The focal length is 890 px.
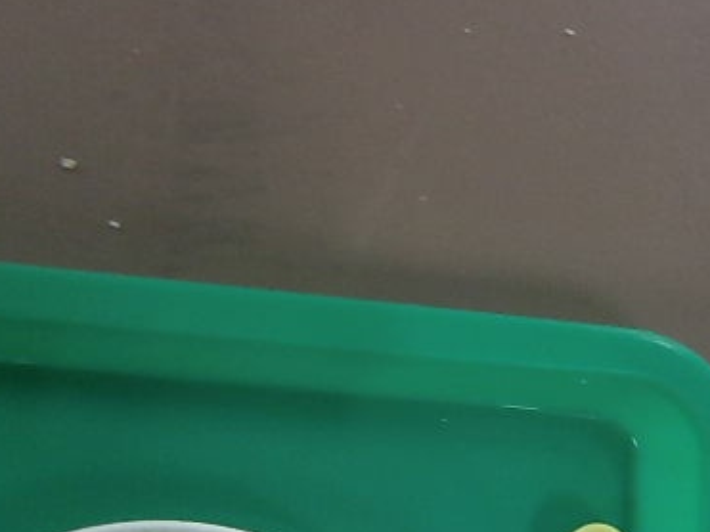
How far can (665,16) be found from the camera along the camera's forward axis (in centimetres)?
30.5

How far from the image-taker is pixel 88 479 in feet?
0.88

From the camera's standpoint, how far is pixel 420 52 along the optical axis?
29.9cm

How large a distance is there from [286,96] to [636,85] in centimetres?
11.8

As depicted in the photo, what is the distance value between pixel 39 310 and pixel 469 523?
5.46 inches

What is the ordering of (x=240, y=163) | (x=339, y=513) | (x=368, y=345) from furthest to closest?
(x=240, y=163), (x=339, y=513), (x=368, y=345)

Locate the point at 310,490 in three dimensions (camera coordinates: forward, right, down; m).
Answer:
(0.270, -0.013, 0.068)

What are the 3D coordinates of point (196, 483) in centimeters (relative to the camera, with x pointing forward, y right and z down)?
(27.0, -4.7, 6.5)

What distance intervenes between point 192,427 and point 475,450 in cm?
8.7

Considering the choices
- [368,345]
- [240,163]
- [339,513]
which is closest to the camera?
[368,345]

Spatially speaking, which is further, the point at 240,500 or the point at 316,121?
the point at 316,121

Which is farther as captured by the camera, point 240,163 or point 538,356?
point 240,163

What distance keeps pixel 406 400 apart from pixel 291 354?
0.136 feet

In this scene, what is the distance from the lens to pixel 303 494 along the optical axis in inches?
10.62

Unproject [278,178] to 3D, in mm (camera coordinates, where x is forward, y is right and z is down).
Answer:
(290, -24, -28)

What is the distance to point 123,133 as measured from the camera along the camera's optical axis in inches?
11.44

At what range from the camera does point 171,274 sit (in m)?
0.28

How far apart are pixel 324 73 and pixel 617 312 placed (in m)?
0.12

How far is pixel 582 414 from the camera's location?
0.28m

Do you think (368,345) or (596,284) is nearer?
(368,345)

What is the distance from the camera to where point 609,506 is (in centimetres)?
27.1

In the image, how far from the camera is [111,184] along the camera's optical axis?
0.943ft

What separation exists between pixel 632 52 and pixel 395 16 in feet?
0.27
